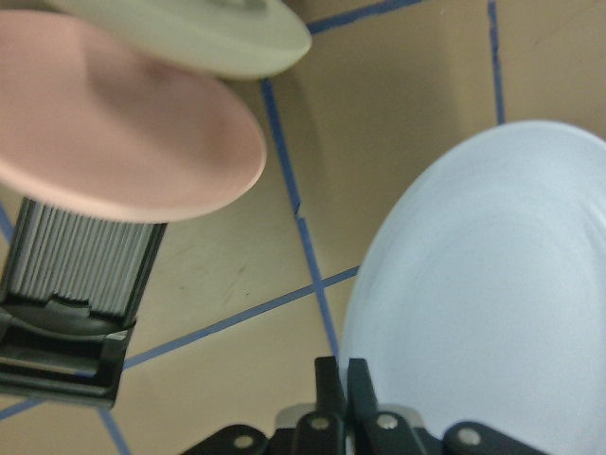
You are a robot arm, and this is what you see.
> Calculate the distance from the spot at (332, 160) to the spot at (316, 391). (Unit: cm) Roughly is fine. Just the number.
32
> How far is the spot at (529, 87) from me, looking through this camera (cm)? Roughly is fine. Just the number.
48
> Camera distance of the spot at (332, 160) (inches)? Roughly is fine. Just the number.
17
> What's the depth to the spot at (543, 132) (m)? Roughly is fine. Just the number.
0.20
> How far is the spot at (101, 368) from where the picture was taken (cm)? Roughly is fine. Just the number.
32
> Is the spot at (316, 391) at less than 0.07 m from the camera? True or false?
False
